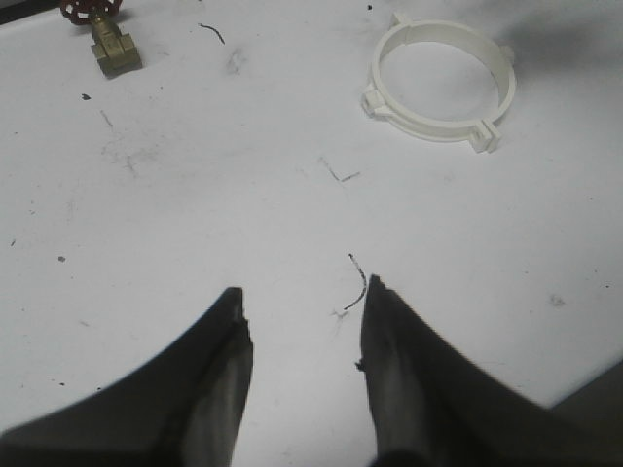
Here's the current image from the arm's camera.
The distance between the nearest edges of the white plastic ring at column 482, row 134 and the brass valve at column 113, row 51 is 7.5 in.
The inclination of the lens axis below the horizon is 66 deg.
